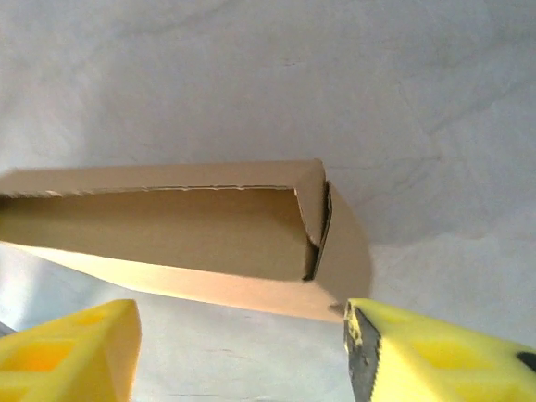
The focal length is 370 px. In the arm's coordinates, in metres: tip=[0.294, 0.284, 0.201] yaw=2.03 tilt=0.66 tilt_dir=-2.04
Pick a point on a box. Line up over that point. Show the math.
Box: pixel (158, 234)
Where the gripper would land: (289, 283)
Error right in the image ~ -0.061 m
Error up in the image ~ 0.014 m
Image right, in the arm's axes = (cos(yaw), sin(yaw)) = (cos(2.03), sin(2.03)) = (-0.443, 0.896)
Image up, in the arm's axes = (-sin(yaw), cos(yaw)) = (-0.896, -0.443)
Move = error right * image right + error up * image up = -0.061 * (-0.443, 0.896) + 0.014 * (-0.896, -0.443) = (0.014, -0.061) m
Target = tip + move = (0.294, 0.284) + (0.014, -0.061) = (0.308, 0.223) m
Length of the move = sqrt(0.014**2 + (-0.061)**2) = 0.063 m
Lined up before moving (within 0.02 m)? 0.063 >= 0.02, so no
